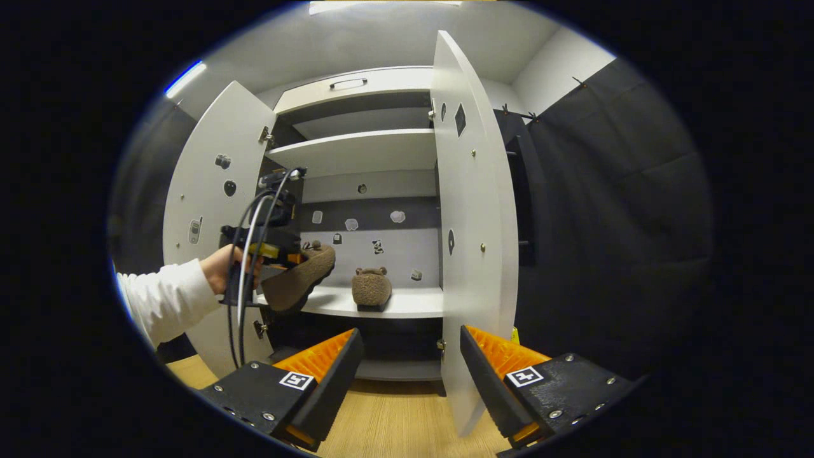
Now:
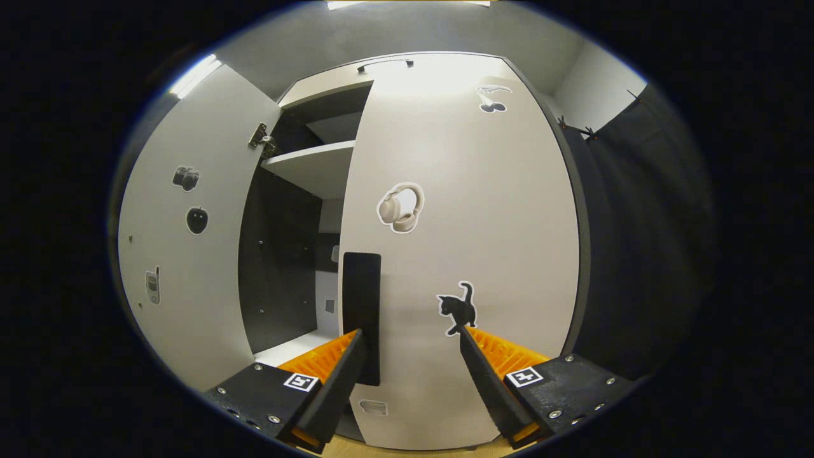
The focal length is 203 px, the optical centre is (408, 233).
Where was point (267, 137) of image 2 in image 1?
[269, 135]
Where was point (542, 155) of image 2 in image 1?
[440, 131]
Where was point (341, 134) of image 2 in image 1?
[320, 132]
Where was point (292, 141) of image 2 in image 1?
[284, 137]
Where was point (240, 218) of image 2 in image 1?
[252, 191]
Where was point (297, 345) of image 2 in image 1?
hidden
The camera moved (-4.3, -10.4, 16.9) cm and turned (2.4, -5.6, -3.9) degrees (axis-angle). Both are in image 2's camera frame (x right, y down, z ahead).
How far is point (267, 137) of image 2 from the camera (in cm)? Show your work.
Match in image 1: (269, 135)
Lens distortion: too large to triangulate
Depth by eye ~ 31.2 cm
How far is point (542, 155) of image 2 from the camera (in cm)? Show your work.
Match in image 1: (440, 131)
Lens distortion: too large to triangulate
Depth by eye ~ 18.3 cm
